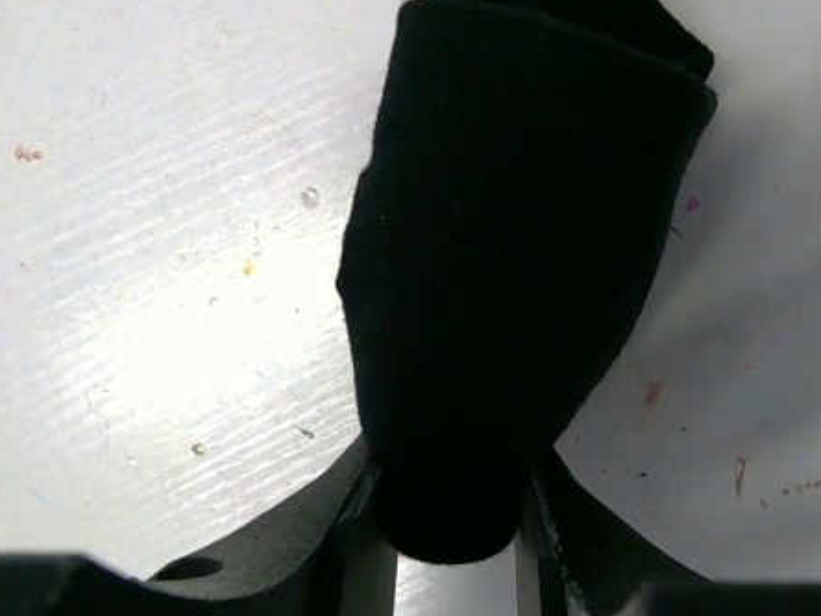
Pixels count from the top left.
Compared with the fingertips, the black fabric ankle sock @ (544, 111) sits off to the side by 0.013 meters to the right.
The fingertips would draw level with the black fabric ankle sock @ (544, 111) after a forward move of 0.006 meters.
